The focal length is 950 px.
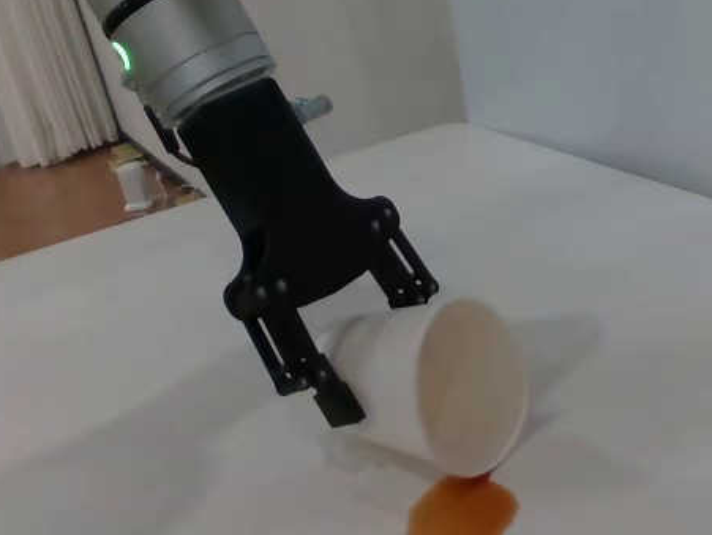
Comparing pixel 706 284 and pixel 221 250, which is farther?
pixel 221 250

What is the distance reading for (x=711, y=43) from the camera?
562 millimetres

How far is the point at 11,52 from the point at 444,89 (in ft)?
8.539

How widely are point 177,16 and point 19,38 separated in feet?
10.707

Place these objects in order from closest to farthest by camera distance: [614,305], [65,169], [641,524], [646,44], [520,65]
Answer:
[641,524]
[614,305]
[646,44]
[520,65]
[65,169]

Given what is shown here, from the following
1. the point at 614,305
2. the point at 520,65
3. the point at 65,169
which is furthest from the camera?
the point at 65,169

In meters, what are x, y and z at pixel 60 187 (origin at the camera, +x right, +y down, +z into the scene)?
(-0.966, -0.267, 3.227)

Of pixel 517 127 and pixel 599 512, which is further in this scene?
pixel 517 127

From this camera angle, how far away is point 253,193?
0.350 m

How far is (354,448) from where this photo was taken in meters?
0.431

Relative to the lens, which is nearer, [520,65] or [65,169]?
[520,65]

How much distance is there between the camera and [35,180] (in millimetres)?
3342

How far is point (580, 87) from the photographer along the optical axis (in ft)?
2.270

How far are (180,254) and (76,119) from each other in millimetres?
2977

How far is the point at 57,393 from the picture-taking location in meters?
0.540

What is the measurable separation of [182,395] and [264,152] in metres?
0.201

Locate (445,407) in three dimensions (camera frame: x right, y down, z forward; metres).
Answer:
(0.036, 0.056, 0.383)

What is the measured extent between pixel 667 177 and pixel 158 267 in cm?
35.8

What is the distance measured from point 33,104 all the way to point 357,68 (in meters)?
2.384

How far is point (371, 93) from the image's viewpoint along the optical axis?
52.28 inches

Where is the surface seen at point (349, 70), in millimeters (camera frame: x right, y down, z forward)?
(-9, -284, 1370)

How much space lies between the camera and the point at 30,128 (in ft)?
11.320

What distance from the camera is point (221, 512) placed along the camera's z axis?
411 millimetres
